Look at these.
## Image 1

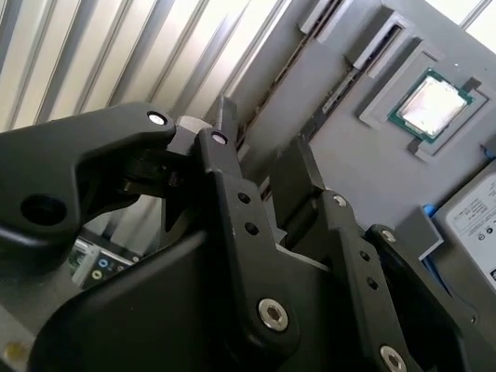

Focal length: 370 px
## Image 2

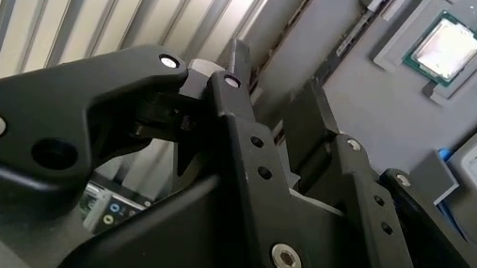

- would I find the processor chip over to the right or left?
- Right.
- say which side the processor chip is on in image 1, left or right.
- Right.
